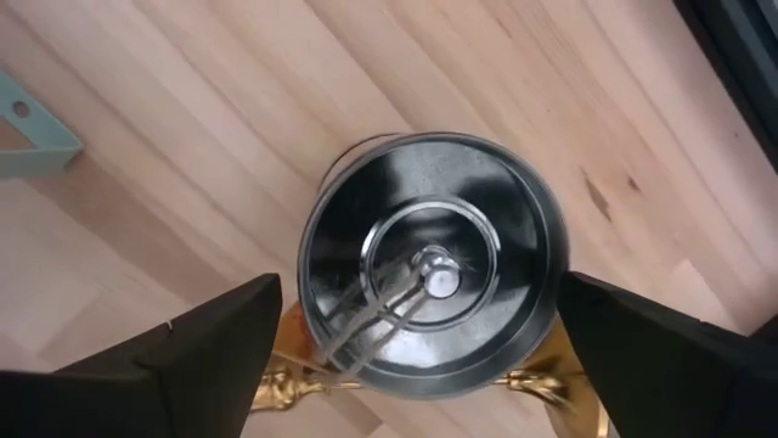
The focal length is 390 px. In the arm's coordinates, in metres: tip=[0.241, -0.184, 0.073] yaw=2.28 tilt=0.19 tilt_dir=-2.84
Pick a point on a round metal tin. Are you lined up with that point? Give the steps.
Round metal tin: at (433, 263)
Going straight down, the gripper lands at: (423, 287)
Gap right in the picture: about 0.002 m
Gap up in the picture: about 0.008 m
Picture right, in the arm's axes = (cos(yaw), sin(yaw)) = (cos(2.28), sin(2.28)) = (-0.651, 0.759)
Picture up, in the arm's axes = (-sin(yaw), cos(yaw)) = (-0.759, -0.651)
Move = gap right * picture right + gap up * picture up = 0.002 * (-0.651, 0.759) + 0.008 * (-0.759, -0.651) = (-0.007, -0.004) m
Goal = tip + move = (0.241, -0.184) + (-0.007, -0.004) = (0.234, -0.188) m
Distance to move = sqrt((-0.007)^2 + (-0.004)^2) = 0.008 m
Lined up (within 0.02 m)? 0.008 < 0.02, so yes
